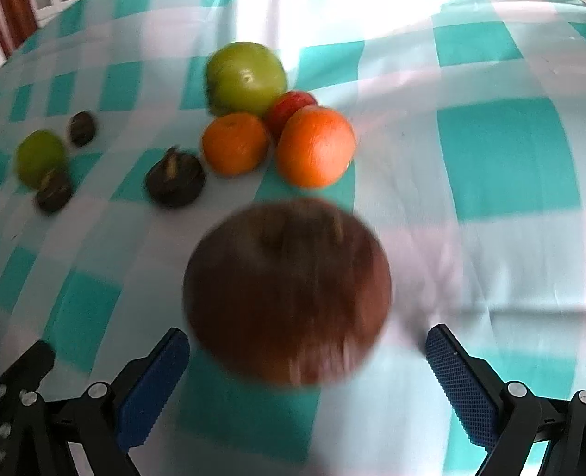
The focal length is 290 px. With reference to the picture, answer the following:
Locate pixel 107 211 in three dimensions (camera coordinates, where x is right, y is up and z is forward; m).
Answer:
(-0.130, 0.020, 0.169)

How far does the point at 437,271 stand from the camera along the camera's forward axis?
0.369 ft

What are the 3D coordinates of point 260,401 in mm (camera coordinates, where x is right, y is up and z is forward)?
(-14, -64, 98)

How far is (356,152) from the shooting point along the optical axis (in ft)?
0.490

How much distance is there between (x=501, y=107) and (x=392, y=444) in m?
0.144

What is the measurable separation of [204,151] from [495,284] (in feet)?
0.538

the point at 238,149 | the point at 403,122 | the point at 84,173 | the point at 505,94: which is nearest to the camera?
the point at 505,94

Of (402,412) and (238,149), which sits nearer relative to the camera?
(402,412)

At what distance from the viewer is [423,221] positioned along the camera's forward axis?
0.118m

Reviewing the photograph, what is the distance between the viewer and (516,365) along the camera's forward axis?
0.263 ft

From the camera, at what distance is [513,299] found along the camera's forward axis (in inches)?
3.33

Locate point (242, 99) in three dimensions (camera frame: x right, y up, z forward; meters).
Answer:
(-0.032, 0.088, 0.164)

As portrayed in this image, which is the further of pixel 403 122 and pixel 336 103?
pixel 336 103

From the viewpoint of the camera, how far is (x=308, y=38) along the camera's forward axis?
0.192 meters

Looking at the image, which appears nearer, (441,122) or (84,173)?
(441,122)

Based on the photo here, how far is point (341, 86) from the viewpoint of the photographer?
17.1cm

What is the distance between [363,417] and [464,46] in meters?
0.205

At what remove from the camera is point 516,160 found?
0.264 ft

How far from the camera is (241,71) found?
156 mm

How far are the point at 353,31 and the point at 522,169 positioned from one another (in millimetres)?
177

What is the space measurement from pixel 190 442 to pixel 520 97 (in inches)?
7.93

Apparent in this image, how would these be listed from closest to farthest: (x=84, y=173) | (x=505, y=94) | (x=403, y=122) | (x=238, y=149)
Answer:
(x=505, y=94) < (x=403, y=122) < (x=238, y=149) < (x=84, y=173)

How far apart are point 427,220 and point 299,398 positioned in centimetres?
9.2
